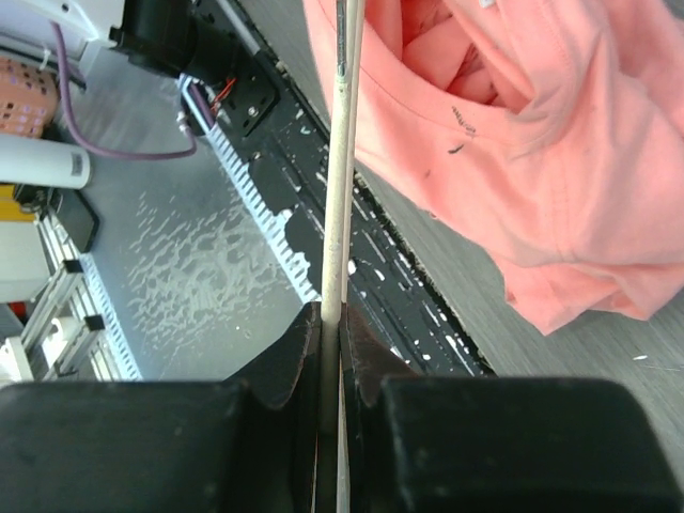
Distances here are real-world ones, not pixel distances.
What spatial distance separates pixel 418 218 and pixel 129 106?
0.500 metres

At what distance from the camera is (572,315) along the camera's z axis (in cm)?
30.2

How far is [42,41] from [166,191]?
13.73 inches

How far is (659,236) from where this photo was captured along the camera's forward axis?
0.777 ft

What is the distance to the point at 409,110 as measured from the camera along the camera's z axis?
0.283 m

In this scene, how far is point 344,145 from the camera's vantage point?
13.7cm

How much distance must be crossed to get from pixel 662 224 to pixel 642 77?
0.091 meters

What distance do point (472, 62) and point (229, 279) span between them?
36.2cm

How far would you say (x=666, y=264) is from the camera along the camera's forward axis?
0.244 meters

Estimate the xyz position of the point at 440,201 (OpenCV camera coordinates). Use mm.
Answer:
(76, -44, 305)

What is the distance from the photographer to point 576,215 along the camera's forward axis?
24.9 cm

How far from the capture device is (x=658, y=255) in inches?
9.46

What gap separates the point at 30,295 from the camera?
104.80 inches

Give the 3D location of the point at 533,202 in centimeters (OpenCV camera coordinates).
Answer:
(12.6, -3.8, 26.7)

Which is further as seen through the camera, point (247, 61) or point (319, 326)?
point (247, 61)

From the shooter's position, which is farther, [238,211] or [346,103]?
[238,211]

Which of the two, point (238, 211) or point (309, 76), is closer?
point (309, 76)
